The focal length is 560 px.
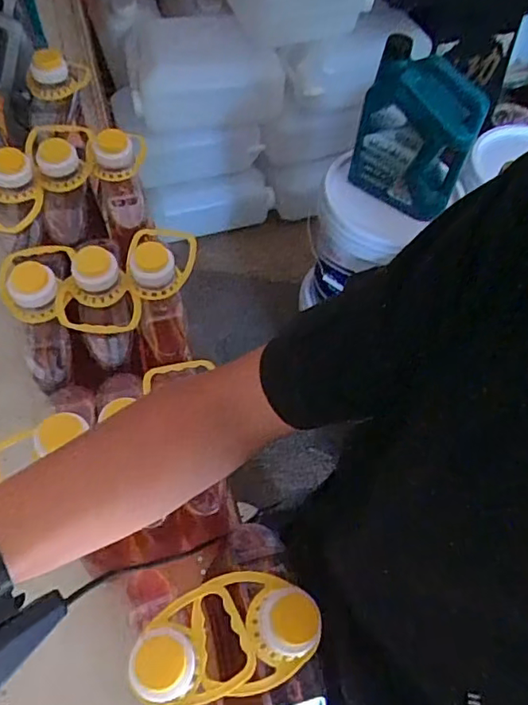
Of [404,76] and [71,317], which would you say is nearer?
[71,317]

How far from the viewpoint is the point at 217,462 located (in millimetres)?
362

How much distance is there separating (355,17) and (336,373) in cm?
176.3

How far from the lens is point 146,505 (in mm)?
345

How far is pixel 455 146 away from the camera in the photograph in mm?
1111

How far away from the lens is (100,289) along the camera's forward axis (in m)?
0.60

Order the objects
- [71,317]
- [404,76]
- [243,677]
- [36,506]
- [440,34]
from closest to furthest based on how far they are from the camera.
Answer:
[36,506], [243,677], [71,317], [404,76], [440,34]

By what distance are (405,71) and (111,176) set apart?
64.1 centimetres

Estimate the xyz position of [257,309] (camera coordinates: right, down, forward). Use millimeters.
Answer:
(-25, -161, 2078)

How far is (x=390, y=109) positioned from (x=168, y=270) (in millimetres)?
711

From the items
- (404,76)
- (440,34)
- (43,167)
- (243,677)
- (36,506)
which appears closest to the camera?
(36,506)

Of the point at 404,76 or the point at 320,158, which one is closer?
the point at 404,76

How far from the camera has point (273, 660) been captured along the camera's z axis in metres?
0.44

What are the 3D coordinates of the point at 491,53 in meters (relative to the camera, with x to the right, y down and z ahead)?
(0.885, -1.164, 2.177)

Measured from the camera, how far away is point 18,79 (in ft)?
3.15

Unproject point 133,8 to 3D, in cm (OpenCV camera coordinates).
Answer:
(-44.1, -115.9, 188.1)

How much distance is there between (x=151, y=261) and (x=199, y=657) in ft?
1.26

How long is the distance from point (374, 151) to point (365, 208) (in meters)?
0.12

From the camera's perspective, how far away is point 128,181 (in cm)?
72.7

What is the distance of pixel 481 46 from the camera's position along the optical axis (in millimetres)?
2164

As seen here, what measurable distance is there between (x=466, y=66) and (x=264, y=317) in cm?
125.7

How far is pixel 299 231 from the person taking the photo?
7.633 ft

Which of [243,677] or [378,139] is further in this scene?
[378,139]
